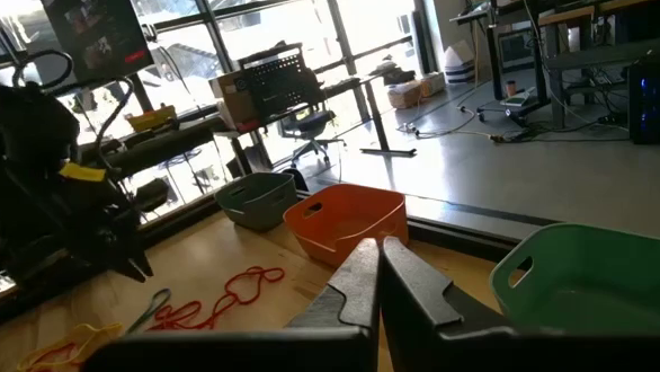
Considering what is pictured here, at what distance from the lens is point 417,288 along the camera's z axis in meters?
0.071

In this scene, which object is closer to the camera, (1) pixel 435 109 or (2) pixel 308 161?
(2) pixel 308 161

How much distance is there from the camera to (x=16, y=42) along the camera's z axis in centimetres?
249.6

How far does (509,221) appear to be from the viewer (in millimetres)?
1883

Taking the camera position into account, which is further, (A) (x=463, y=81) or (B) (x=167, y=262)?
(A) (x=463, y=81)

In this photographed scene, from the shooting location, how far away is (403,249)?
9.3 cm

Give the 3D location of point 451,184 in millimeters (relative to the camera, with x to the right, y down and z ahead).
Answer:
(852, -12, 2517)

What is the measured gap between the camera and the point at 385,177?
9.896 feet

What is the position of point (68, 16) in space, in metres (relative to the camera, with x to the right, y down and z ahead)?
(-0.815, -0.528, 1.176)

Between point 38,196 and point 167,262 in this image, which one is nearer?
point 38,196

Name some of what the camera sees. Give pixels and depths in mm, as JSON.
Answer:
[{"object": "green basket", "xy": [612, 286], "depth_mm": 260}]

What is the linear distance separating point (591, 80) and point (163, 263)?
3338 millimetres

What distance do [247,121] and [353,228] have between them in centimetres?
200.9

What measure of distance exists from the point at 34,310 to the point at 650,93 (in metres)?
2.899

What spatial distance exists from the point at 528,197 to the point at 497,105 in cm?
183.5

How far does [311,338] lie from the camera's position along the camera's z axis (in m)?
0.034

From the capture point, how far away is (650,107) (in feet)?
6.852

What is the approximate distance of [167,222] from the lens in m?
0.755
